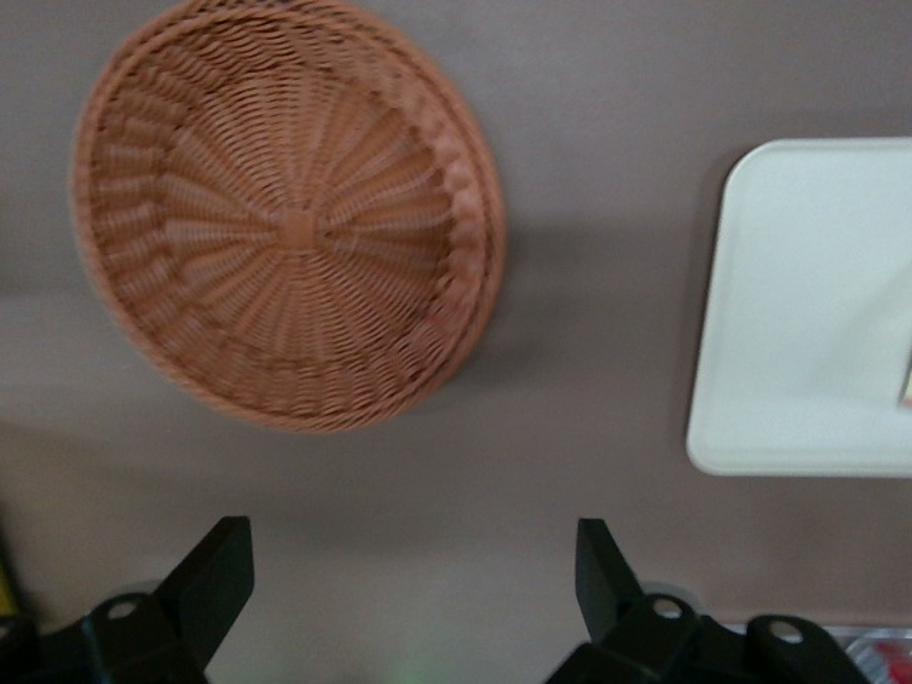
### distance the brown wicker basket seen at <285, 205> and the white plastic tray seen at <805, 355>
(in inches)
16.3

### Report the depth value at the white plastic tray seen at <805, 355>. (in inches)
16.9

